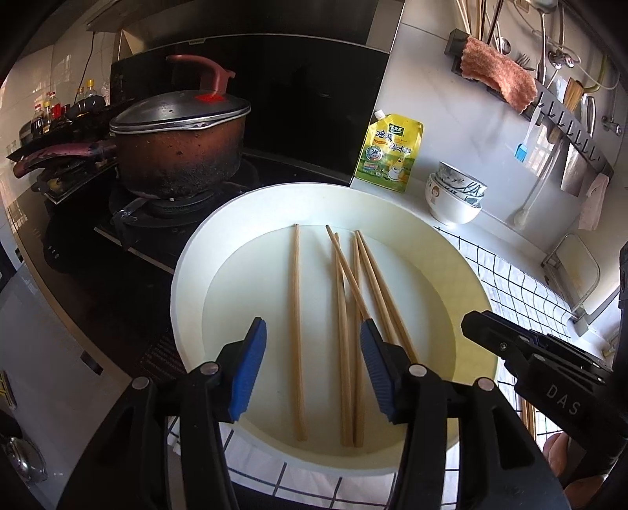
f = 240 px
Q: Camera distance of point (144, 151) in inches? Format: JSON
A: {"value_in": 7.4}
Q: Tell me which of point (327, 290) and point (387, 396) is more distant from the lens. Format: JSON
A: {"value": "point (327, 290)"}
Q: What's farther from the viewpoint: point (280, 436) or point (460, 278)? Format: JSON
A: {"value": "point (460, 278)"}
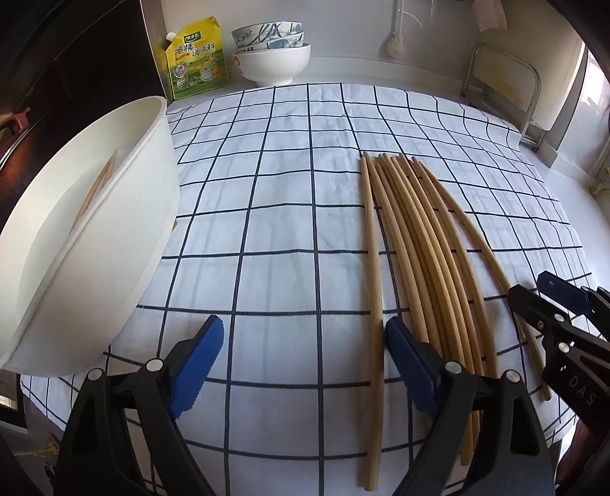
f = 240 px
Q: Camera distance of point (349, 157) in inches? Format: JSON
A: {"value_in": 7.7}
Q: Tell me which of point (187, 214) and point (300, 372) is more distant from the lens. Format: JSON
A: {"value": "point (187, 214)"}
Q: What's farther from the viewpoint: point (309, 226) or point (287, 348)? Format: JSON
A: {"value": "point (309, 226)"}
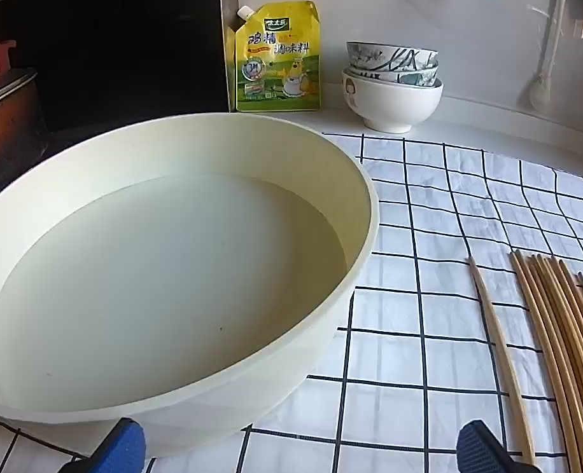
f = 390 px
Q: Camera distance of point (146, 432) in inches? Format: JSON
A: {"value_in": 4.9}
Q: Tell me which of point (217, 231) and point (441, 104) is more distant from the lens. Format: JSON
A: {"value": "point (441, 104)"}
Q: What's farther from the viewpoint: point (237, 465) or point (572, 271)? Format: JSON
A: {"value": "point (572, 271)"}
